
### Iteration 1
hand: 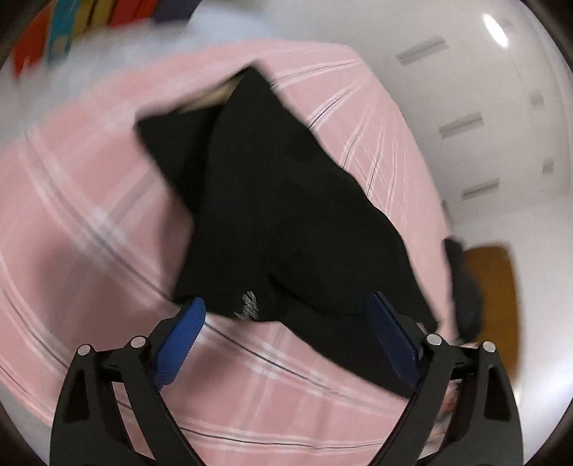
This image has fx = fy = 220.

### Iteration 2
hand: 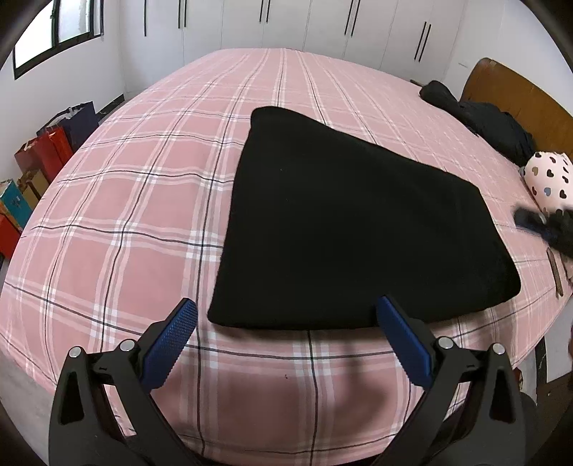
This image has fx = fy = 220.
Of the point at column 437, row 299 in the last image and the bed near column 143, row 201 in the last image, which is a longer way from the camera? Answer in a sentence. The bed near column 143, row 201 in the last image lies farther out.
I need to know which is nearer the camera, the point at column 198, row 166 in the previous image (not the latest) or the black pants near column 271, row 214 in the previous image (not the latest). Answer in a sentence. The point at column 198, row 166 in the previous image (not the latest) is nearer the lens.
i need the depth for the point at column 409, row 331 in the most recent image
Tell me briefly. I'd say 8 centimeters.
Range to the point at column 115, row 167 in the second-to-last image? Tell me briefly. About 10 centimeters from the camera.
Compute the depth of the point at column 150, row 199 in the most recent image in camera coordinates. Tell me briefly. Maybe 20 centimeters.
